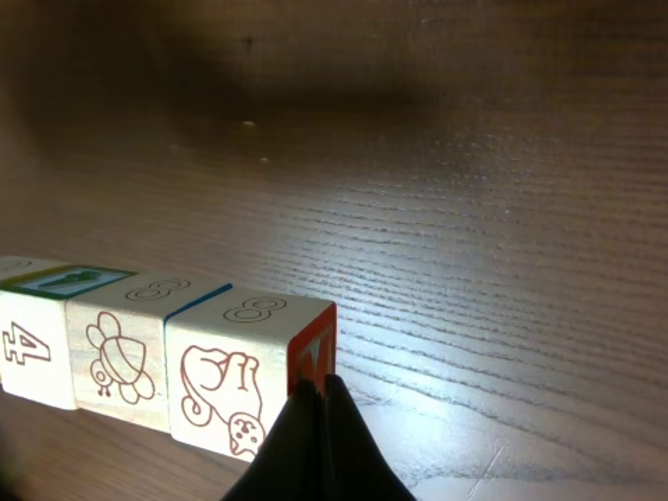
Estimate how far from the lens the blocks at [131, 354] is. In cm, please.

10.3

Any idea how far the spot at pixel [253, 31] is from the spot at pixel [475, 334] in cm?

16.0

is the spot at pixel [351, 25] further away than 31 cm from cam
(Y/N)

N.

